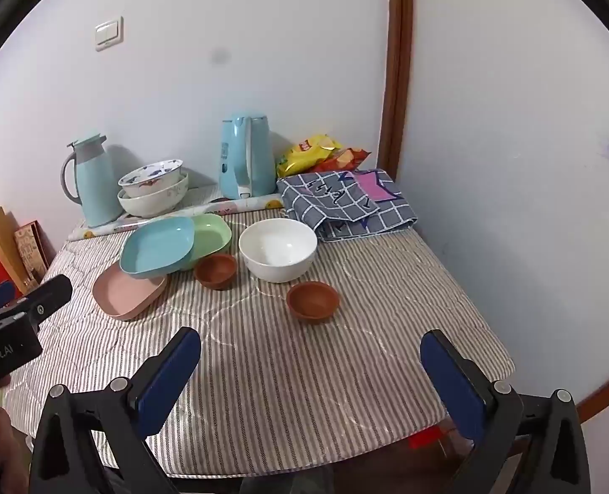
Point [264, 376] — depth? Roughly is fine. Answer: ~28 cm
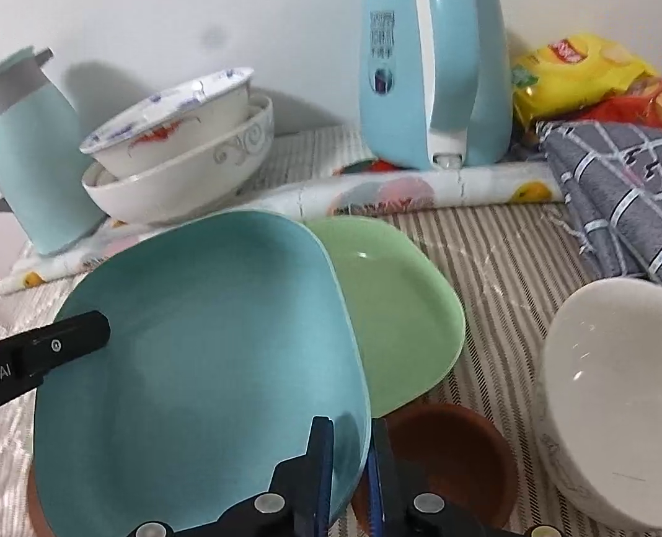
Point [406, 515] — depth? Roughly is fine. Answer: ~7 cm
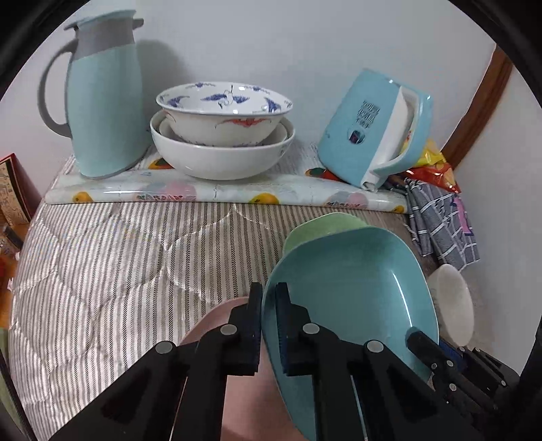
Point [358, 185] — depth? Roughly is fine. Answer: ~32 cm
